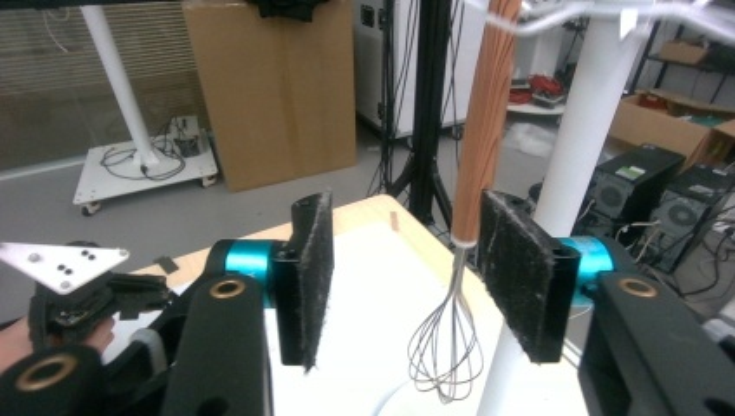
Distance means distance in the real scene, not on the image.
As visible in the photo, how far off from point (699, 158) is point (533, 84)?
1091mm

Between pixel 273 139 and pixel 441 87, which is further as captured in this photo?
pixel 273 139

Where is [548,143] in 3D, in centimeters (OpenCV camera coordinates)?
(113.3, -40.2, 235.7)

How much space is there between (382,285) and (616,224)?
4.146 feet

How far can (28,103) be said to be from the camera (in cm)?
202.9

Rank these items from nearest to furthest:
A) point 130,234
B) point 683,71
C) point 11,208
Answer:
1. point 130,234
2. point 11,208
3. point 683,71

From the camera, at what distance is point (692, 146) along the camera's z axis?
1.871 metres

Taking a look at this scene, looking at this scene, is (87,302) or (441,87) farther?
(441,87)

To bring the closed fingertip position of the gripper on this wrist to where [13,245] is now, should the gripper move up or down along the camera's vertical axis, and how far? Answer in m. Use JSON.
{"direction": "down", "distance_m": 0.025}

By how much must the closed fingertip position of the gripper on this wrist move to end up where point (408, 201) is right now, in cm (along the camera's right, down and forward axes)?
(16.7, -2.9, 154.8)

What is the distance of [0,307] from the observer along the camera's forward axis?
4.514 ft

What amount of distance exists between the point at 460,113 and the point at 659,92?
118.5 cm

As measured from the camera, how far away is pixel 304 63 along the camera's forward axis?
176.6 cm

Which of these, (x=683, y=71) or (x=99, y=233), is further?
(x=683, y=71)

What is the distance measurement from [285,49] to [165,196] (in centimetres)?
96.9

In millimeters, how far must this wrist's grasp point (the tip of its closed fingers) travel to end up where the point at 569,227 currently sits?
118

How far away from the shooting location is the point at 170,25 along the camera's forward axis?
2066mm

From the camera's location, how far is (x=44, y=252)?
31.1 cm

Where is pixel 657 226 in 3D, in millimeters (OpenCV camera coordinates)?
(1085, 72, 1400)

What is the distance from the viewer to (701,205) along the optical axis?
127.8 centimetres

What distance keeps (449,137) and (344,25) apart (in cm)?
107.9

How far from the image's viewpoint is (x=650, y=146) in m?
1.575

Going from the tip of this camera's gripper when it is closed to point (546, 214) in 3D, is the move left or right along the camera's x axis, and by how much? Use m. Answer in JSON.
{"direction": "right", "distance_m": 0.080}

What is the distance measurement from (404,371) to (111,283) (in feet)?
1.113

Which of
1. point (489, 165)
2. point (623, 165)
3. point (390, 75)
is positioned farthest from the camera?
point (623, 165)

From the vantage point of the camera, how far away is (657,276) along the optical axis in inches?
54.51

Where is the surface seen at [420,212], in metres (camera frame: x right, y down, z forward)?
(0.229, 0.024, 1.654)
